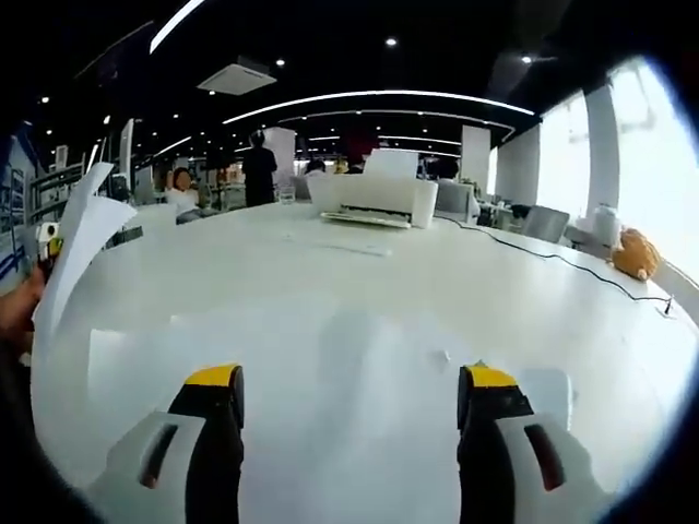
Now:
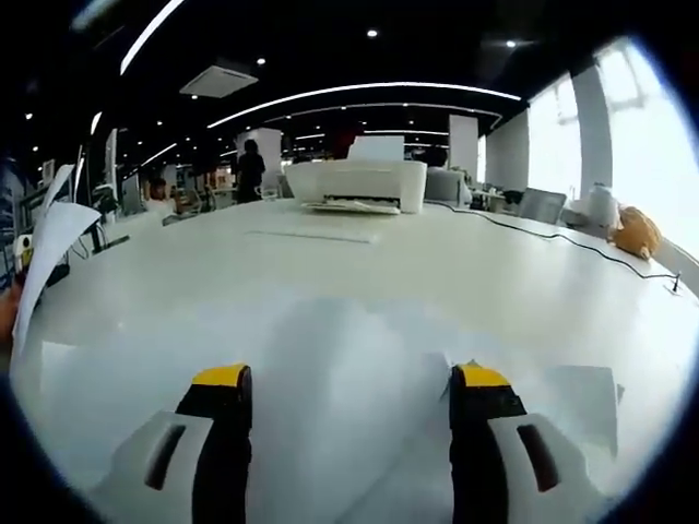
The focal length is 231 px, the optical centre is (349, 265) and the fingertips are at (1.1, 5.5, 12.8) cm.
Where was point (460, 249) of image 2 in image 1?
[463, 266]
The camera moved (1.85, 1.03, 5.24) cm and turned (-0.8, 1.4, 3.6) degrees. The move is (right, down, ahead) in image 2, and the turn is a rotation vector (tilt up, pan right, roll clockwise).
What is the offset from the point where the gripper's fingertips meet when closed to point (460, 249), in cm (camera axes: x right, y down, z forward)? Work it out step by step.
Same point in image 1: (463, 266)
Lens distortion: small
Corrected for the turn = (463, 266) rotated by (0.8, -1.4, -3.6) degrees = (456, 256)
Parallax in y = 256 - 249 = 7 px, too small to triangulate
Depth ≈ 32.7 cm
Right of the camera ≈ 17.0 cm
Down from the camera ≈ -2.5 cm
From the fingertips = (right, down, depth) - fingertips = (17.0, -2.5, 32.7) - (1.1, 5.5, 12.8) = (15.9, -8.0, 19.9) cm
Between the fingers? no
